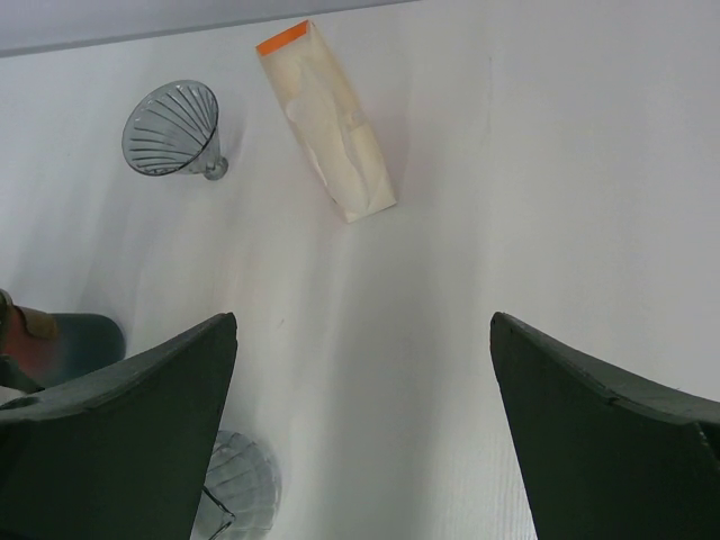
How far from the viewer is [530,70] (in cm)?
44.8

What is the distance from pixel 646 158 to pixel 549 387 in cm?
38.3

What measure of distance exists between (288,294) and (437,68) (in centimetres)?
29.1

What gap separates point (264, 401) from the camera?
0.412m

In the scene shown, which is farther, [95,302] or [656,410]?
[95,302]

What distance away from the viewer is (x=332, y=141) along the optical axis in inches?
14.75

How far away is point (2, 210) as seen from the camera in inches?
22.61

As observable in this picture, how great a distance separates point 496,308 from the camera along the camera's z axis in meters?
0.386

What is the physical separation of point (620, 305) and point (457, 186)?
178mm

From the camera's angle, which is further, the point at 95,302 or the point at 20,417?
the point at 95,302

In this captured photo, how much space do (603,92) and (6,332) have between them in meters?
0.567

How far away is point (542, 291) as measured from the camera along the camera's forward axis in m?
0.381

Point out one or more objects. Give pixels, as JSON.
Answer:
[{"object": "clear ribbed glass dripper cone", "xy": [170, 129]}]

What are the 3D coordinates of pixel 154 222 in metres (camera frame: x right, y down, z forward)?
(-0.244, -0.058, 0.507)

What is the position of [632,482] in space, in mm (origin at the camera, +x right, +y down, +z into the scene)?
(43, 34, 70)

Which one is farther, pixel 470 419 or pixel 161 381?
pixel 470 419

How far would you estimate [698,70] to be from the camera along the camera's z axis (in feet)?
1.335

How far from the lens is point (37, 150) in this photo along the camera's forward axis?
0.593 metres
